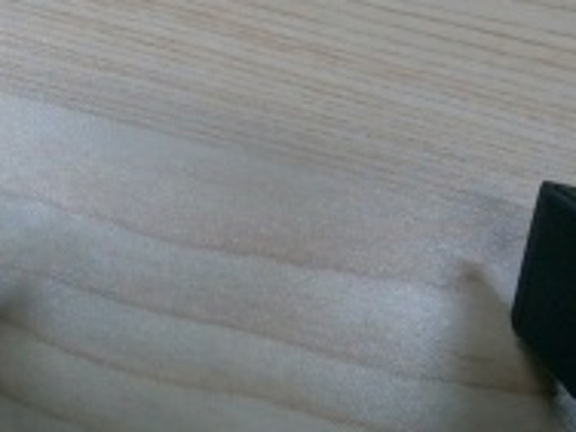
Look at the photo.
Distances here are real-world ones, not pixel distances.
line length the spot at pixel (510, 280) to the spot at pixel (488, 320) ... 0.9 cm
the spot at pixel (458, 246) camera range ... 12.4 cm
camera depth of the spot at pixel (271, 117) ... 13.0 cm
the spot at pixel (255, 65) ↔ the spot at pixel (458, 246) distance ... 5.2 cm
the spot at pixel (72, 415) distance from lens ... 10.4 cm
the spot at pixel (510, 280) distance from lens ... 12.2 cm
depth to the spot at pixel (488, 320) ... 11.9 cm
